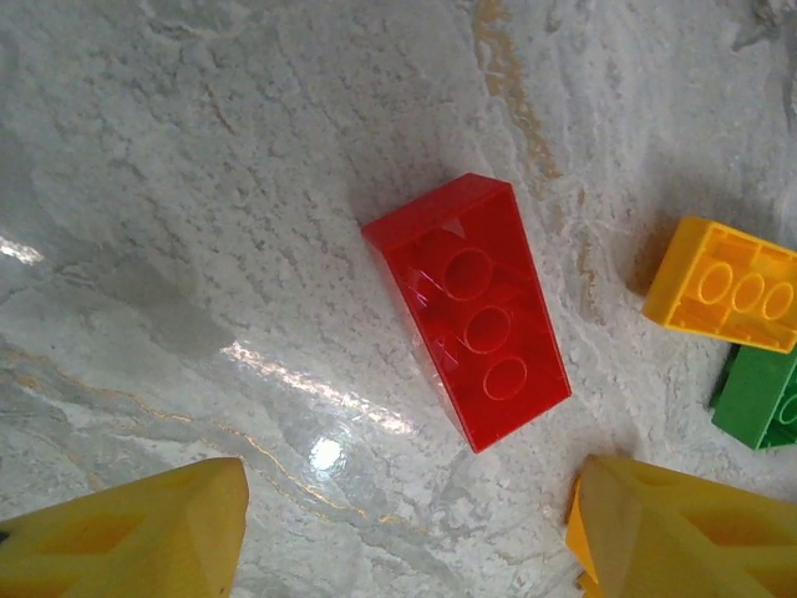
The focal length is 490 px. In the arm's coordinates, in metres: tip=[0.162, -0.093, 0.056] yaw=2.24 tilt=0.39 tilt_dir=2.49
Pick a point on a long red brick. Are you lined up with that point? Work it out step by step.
Long red brick: at (467, 327)
Spot straight below the gripper: (347, 372)
Offset right in the image ≈ 0.025 m
Offset up in the image ≈ 0.019 m
Image right, in the arm's axes = (cos(yaw), sin(yaw)) = (cos(2.24), sin(2.24)) = (-0.620, 0.784)
Image up, in the arm's axes = (-sin(yaw), cos(yaw)) = (-0.784, -0.620)
Move = offset right × image right + offset up × image up = 0.025 × (-0.620, 0.784) + 0.019 × (-0.784, -0.620) = (-0.030, 0.008) m
New position = tip + move = (0.162, -0.093) + (-0.030, 0.008) = (0.132, -0.085) m
Distance to move = √((-0.030)² + 0.008²) = 0.031 m
Lined up (within 0.02 m)? 0.031 ≥ 0.02, so no
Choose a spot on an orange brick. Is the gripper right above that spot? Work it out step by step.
Orange brick: at (722, 284)
Spot straight below the gripper: (347, 372)
Offset right in the image ≈ 0.108 m
Offset up in the image ≈ 0.019 m
Image right, in the arm's axes = (cos(yaw), sin(yaw)) = (cos(2.24), sin(2.24)) = (-0.620, 0.784)
Image up, in the arm's axes = (-sin(yaw), cos(yaw)) = (-0.784, -0.620)
Move = offset right × image right + offset up × image up = 0.108 × (-0.620, 0.784) + 0.019 × (-0.784, -0.620) = (-0.082, 0.073) m
New position = tip + move = (0.162, -0.093) + (-0.082, 0.073) = (0.080, -0.020) m
Distance to move = √((-0.082)² + 0.073²) = 0.110 m
Lined up (within 0.02 m)? 0.110 ≥ 0.02, so no
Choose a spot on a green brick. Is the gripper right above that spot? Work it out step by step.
Green brick: at (760, 396)
Spot straight below the gripper: (347, 372)
Offset right in the image ≈ 0.151 m
Offset up in the image ≈ -0.031 m
Image right, in the arm's axes = (cos(yaw), sin(yaw)) = (cos(2.24), sin(2.24)) = (-0.620, 0.784)
Image up, in the arm's axes = (-sin(yaw), cos(yaw)) = (-0.784, -0.620)
Move = offset right × image right + offset up × image up = 0.151 × (-0.620, 0.784) + (-0.031) × (-0.784, -0.620) = (-0.069, 0.138) m
New position = tip + move = (0.162, -0.093) + (-0.069, 0.138) = (0.093, 0.045) m
Distance to move = √((-0.069)² + 0.138²) = 0.154 m
Lined up (within 0.02 m)? 0.154 ≥ 0.02, so no
